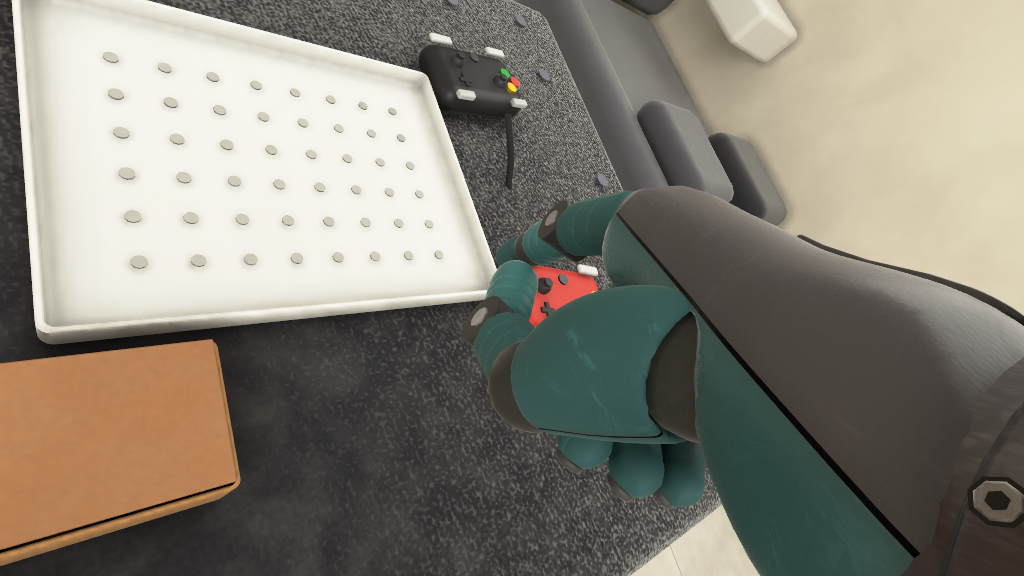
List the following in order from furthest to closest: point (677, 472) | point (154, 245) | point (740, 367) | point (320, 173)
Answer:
point (320, 173) → point (154, 245) → point (677, 472) → point (740, 367)

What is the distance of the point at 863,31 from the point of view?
6.849 ft

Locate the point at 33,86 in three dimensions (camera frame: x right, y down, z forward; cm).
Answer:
(-41.1, -17.3, 42.9)

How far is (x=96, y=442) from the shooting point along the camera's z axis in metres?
0.31

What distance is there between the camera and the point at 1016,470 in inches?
1.58

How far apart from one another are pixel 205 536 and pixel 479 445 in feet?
0.85

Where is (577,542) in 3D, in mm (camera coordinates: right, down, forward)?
(75, 290, 571)

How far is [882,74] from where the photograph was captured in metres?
2.05

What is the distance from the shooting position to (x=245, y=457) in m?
0.41

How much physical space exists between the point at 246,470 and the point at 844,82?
8.555ft

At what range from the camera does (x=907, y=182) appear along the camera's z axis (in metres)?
2.01

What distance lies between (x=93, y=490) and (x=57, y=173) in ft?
0.90

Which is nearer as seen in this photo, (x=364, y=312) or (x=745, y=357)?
(x=745, y=357)

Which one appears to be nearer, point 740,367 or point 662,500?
point 740,367

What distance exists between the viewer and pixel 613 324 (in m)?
0.09

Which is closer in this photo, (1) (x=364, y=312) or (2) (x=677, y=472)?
(2) (x=677, y=472)

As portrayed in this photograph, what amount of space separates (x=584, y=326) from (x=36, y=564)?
422mm

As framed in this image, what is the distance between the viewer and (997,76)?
1804 millimetres

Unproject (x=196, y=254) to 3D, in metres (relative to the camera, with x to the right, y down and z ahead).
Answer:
(-0.282, -0.030, 0.447)

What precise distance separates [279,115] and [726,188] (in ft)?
6.05

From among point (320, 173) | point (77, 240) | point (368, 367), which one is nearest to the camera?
point (77, 240)

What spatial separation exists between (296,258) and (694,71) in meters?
2.68

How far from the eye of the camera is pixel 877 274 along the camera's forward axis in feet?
0.22
